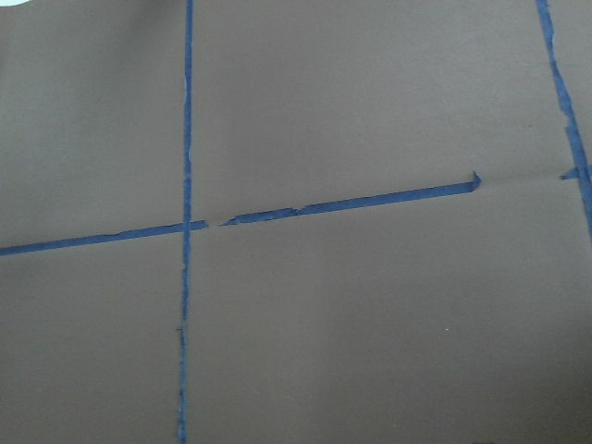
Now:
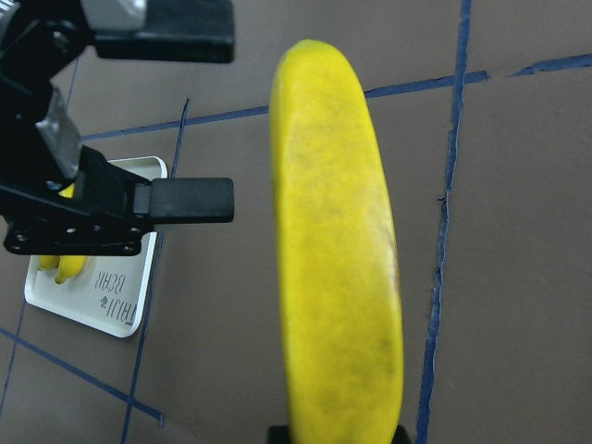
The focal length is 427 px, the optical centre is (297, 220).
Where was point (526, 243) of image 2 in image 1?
[241, 361]
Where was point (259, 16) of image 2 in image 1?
[11, 154]
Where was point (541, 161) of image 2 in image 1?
[246, 293]
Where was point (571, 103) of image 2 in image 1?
[260, 248]
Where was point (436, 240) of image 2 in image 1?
[178, 366]
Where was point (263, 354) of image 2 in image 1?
out of view
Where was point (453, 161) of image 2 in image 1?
[186, 295]
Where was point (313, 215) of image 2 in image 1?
out of view
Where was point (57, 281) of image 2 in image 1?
out of view
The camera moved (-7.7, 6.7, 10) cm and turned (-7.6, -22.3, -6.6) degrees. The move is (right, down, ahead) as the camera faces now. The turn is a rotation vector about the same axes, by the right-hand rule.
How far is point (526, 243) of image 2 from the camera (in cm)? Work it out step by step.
In image 1: (241, 361)
Lens distortion: small
Corrected for the turn = (241, 361) rotated by (7.6, 22.3, 6.6) degrees = (396, 304)
Parallax in x = 396 − 526 = -130 px
Pixels from centre = 396 − 297 = 99 px
Depth = (focal length × move right − pixels from centre × move ahead) / parallax = (427 × (-7.7) − 99 × 10) / (-130) = (-3287.9 − 990) / (-130) = -4277.9 / (-130) = 32.9 cm
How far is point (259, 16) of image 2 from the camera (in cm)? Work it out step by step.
In image 1: (11, 154)
Lens distortion: small
Corrected for the turn = (11, 154) rotated by (7.6, 22.3, 6.6) degrees = (216, 89)
Parallax in y = 89 − 16 = 73 px
Pixels from centre = 89 − 220 = -131 px
Depth = (focal length × move down − pixels from centre × move ahead) / parallax = (427 × 6.7 − (-131) × 10) / 73 = (2860.9 − (-1310)) / 73 = 4170.9 / 73 = 57.1 cm
